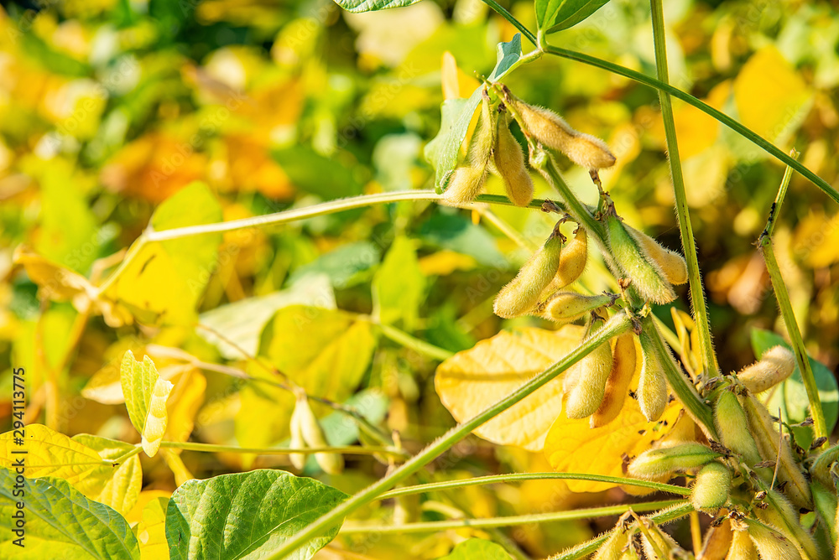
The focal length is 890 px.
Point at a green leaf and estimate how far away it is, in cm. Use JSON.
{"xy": [464, 116], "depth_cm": 31.5}
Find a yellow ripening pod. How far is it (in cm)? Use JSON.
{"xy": [772, 451], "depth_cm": 32.8}
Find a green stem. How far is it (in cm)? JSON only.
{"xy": [507, 520], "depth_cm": 37.1}
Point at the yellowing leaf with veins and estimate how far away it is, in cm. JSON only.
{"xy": [503, 379], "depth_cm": 39.9}
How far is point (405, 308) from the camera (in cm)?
54.4
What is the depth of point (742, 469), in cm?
31.8
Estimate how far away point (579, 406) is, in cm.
31.4
